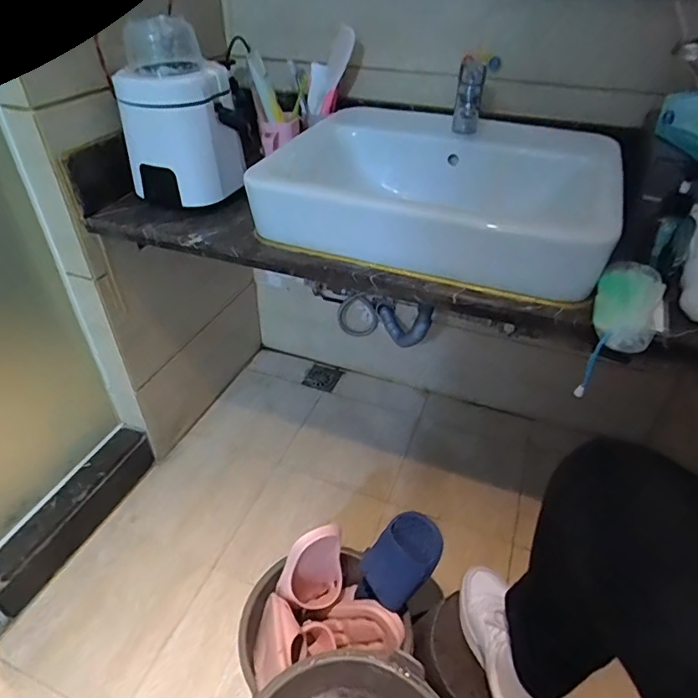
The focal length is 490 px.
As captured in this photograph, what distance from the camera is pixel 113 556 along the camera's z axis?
106.0 cm

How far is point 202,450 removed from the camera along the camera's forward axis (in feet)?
4.235

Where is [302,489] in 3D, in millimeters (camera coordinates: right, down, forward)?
(-115, 347, 1222)

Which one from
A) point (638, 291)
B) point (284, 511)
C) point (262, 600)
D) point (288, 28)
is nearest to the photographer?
point (638, 291)

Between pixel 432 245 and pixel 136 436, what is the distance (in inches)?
34.81

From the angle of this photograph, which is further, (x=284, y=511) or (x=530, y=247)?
(x=284, y=511)

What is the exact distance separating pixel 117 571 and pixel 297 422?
0.549 metres

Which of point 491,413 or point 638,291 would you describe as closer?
point 638,291

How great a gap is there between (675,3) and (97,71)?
0.835 metres

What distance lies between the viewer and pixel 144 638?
3.170 ft

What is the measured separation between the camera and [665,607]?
0.443m

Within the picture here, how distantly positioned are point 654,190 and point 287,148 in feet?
1.875

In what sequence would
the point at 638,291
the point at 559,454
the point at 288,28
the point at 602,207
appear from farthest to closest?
the point at 559,454, the point at 288,28, the point at 602,207, the point at 638,291

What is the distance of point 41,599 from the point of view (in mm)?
984

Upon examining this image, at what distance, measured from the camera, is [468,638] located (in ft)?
2.580

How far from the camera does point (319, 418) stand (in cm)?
142.1

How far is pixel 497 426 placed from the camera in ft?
4.696

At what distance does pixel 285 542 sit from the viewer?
1125mm

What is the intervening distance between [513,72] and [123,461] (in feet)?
4.166

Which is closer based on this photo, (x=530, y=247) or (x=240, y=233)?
(x=530, y=247)

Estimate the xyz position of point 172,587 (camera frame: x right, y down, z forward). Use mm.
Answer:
(-373, 505, 1045)

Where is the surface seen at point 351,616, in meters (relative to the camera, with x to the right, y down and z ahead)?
(0.004, 0.448, 0.829)

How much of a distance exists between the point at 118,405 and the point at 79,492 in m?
0.204
